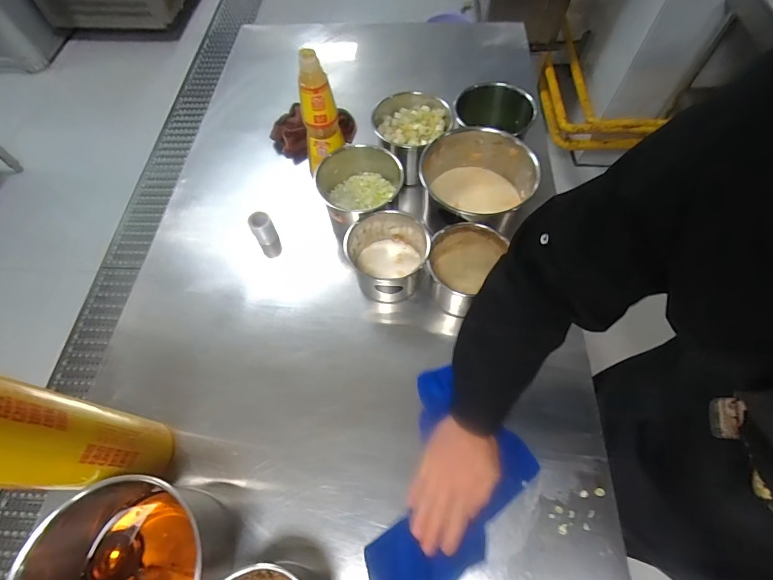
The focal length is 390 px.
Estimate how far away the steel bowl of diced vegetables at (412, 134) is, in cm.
75.9
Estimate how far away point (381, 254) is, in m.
0.608
